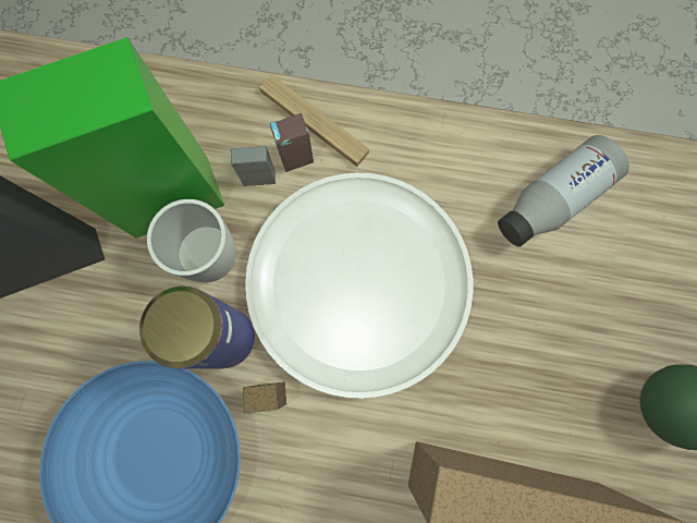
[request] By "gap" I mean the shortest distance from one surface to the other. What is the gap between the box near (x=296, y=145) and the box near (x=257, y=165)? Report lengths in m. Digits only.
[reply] 0.009
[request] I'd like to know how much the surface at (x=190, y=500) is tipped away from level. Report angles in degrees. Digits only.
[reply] 34
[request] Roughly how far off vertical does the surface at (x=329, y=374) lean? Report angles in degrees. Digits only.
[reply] 68
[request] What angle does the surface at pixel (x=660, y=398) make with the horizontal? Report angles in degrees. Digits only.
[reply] 65
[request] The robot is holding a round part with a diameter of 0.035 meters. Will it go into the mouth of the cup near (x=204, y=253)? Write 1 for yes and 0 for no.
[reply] 1
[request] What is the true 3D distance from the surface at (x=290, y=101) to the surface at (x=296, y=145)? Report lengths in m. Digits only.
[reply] 0.075
